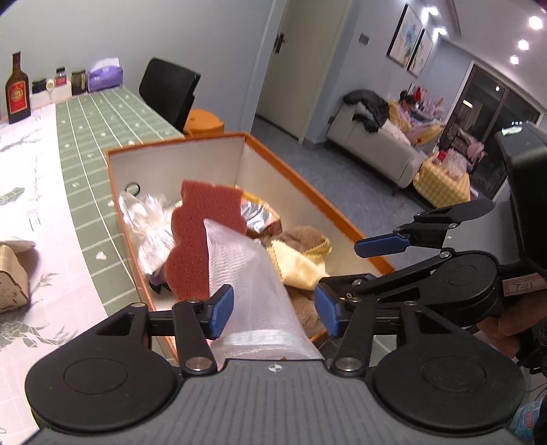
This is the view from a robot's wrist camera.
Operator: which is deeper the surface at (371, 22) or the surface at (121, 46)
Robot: surface at (371, 22)
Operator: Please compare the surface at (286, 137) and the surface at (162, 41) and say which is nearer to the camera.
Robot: surface at (162, 41)
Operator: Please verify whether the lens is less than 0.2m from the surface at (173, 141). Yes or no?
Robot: No.
